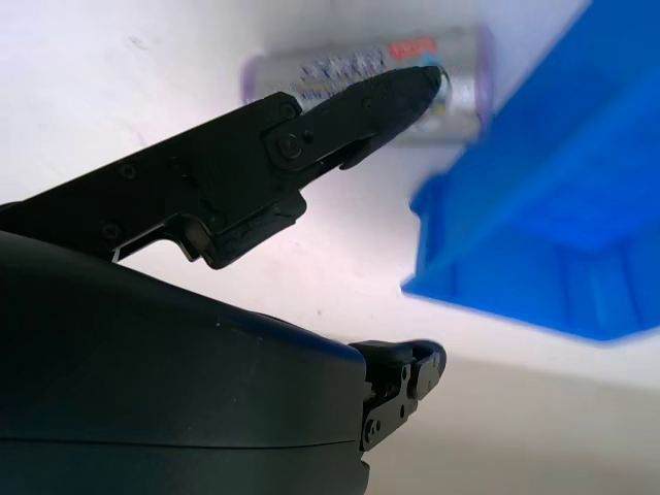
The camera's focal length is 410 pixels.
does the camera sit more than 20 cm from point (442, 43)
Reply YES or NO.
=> NO.
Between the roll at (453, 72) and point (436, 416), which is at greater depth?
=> Looks like point (436, 416).
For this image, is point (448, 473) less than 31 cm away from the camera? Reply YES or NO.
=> NO.
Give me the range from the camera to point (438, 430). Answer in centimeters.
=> It's about 52.7 cm away.
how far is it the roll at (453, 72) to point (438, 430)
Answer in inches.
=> roughly 19.2 in
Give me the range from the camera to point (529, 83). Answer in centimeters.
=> Roughly 19.4 cm from the viewpoint.
